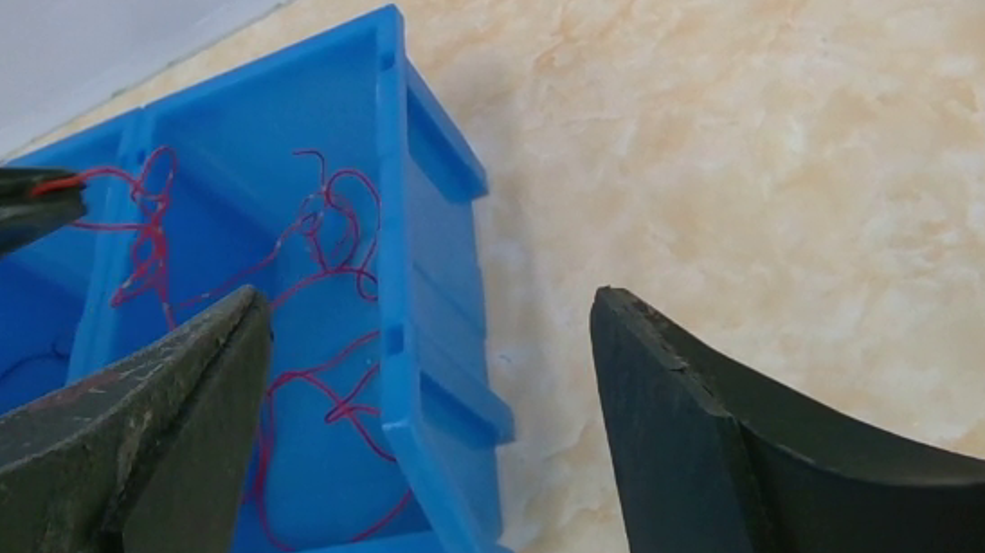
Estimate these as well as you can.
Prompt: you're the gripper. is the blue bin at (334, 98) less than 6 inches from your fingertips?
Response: no

